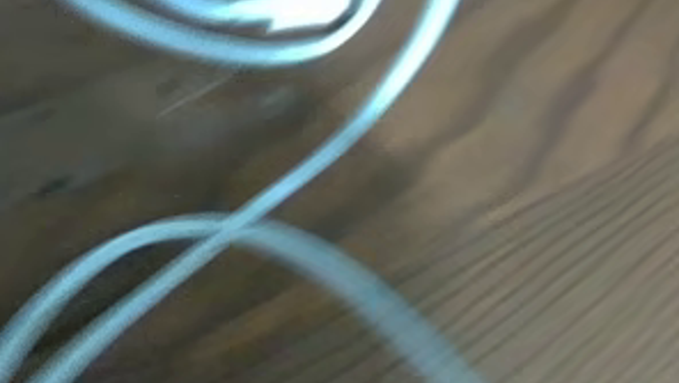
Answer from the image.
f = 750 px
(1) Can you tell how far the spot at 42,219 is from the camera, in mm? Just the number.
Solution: 127
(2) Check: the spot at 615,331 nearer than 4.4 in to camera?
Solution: Nope
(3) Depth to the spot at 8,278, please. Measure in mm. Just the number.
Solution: 121
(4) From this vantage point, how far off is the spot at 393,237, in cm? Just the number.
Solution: 16.3
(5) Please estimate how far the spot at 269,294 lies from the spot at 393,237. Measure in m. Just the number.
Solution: 0.033
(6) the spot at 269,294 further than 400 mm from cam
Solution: Nope
